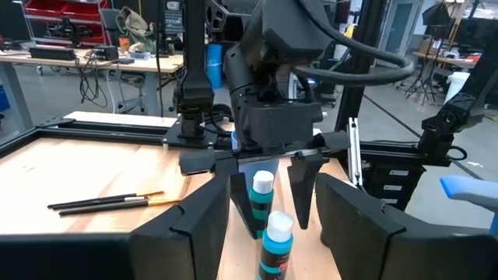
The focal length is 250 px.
### Determine whether the teal paint bottle @ [277, 236] is within 0.098 m of the end-effector fingertips.
No.

